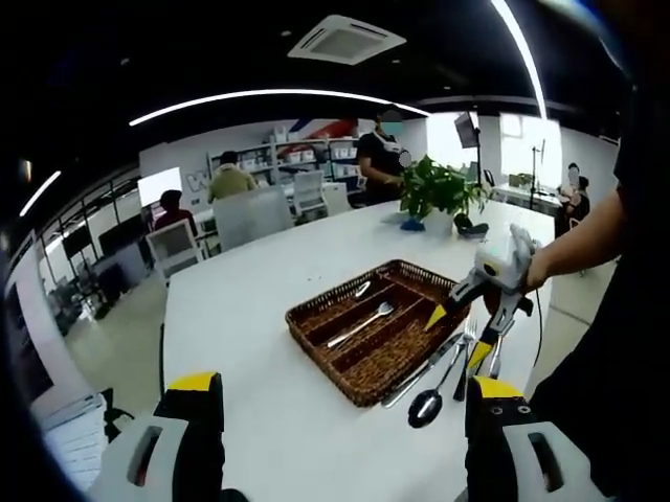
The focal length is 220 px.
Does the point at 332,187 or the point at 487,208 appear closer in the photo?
the point at 487,208

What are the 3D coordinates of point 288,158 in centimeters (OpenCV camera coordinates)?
(-149.4, -284.1, 482.3)

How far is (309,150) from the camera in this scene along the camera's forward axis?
497.9 cm

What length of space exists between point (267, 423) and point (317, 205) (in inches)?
116.37

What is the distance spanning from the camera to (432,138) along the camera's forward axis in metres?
5.05

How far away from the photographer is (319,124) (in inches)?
196.60

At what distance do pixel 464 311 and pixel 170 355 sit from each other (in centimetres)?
70.2

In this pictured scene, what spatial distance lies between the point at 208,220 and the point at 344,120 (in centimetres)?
492.6

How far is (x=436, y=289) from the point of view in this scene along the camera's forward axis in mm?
531

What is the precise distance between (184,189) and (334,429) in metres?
5.72

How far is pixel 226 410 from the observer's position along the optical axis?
284 mm

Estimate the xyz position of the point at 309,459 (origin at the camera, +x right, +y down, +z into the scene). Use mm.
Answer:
(-54, 256, 220)

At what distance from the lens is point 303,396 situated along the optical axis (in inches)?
12.56

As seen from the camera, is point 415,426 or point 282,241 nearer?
point 415,426

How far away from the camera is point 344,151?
5357 millimetres

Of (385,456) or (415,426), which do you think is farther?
(415,426)

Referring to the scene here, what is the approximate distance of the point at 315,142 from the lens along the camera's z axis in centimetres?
500.5

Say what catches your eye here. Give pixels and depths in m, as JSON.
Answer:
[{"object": "white table", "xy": [251, 314], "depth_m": 0.530}]
